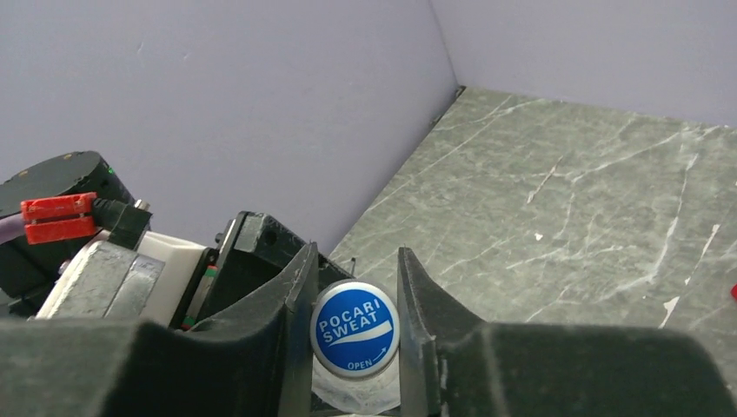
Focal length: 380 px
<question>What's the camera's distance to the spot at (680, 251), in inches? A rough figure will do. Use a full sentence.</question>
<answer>Seen from the camera, the spot at (680, 251) lies at a depth of 19 in.</answer>
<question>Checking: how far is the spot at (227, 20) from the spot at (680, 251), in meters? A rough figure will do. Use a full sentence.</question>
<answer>The estimated distance from the spot at (680, 251) to the spot at (227, 20) is 0.67 m.</answer>
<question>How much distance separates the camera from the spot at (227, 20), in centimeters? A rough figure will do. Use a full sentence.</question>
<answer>The distance from the camera to the spot at (227, 20) is 52 cm.</answer>
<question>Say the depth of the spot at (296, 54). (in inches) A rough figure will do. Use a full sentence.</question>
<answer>The distance from the camera to the spot at (296, 54) is 24 in.</answer>
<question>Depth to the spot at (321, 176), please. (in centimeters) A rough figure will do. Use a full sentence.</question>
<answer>The range from the camera to the spot at (321, 176) is 71 cm.</answer>
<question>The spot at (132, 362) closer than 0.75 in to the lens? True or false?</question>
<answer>False.</answer>
